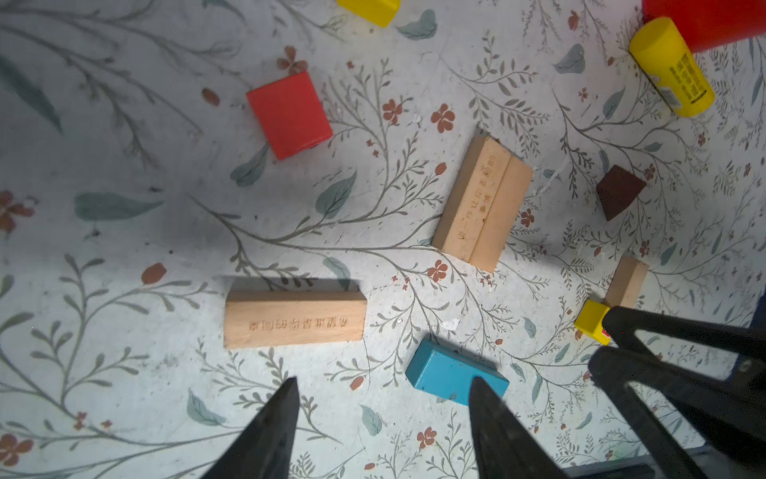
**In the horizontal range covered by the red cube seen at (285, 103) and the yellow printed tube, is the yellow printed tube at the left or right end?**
right

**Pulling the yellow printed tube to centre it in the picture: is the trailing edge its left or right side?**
right

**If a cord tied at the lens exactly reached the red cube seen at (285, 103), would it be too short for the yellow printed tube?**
yes

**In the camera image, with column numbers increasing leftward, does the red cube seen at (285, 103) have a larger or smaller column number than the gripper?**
larger

